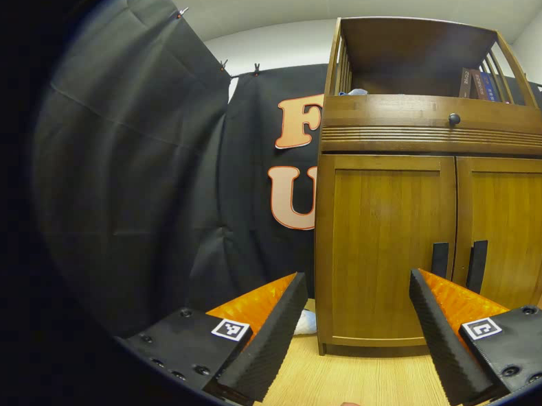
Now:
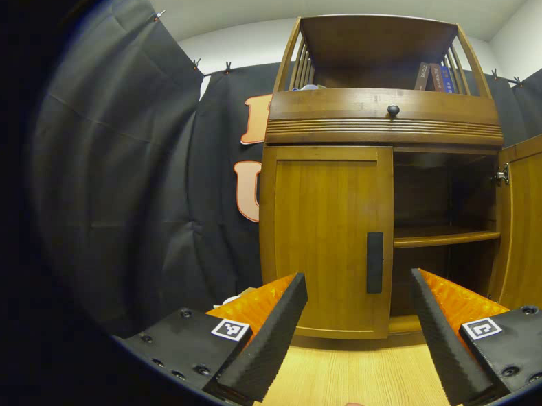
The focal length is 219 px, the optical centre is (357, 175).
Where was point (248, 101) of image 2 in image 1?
[281, 104]
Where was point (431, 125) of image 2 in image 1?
[488, 135]
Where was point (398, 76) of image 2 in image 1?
[440, 82]
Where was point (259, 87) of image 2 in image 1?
[291, 90]
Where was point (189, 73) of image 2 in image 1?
[217, 74]
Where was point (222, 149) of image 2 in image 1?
[254, 153]
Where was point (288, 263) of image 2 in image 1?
[346, 274]
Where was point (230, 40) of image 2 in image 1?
[256, 42]
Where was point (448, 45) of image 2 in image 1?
[487, 51]
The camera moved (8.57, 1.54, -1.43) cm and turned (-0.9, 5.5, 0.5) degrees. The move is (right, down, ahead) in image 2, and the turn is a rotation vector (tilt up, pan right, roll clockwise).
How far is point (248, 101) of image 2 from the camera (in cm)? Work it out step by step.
In image 1: (281, 104)
Lens distortion: too large to triangulate
Depth ≈ 98.8 cm
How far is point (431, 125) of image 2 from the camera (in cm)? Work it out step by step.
In image 1: (488, 135)
Lens distortion: too large to triangulate
Depth ≈ 47.2 cm
